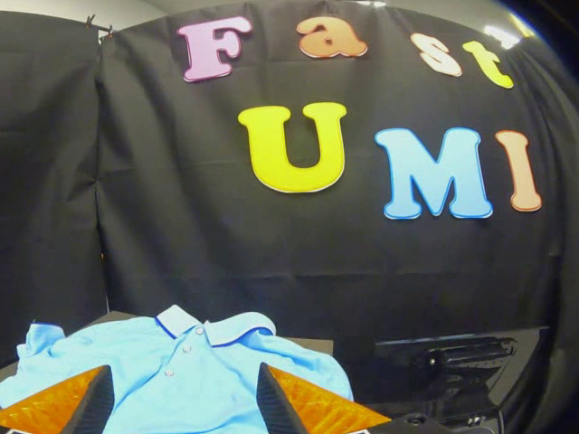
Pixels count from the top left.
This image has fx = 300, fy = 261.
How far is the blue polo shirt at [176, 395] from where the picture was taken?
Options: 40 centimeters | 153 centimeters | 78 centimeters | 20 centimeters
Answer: 20 centimeters
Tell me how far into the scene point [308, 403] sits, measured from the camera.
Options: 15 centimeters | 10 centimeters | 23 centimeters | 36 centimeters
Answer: 10 centimeters
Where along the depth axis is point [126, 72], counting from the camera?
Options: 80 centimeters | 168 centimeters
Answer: 80 centimeters
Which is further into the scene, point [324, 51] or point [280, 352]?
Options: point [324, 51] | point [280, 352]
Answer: point [324, 51]
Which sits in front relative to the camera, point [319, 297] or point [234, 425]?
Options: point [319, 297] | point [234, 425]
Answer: point [234, 425]
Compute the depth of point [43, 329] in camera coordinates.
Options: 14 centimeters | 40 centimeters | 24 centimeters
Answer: 24 centimeters
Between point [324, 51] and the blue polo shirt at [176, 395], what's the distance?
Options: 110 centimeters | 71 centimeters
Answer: 110 centimeters
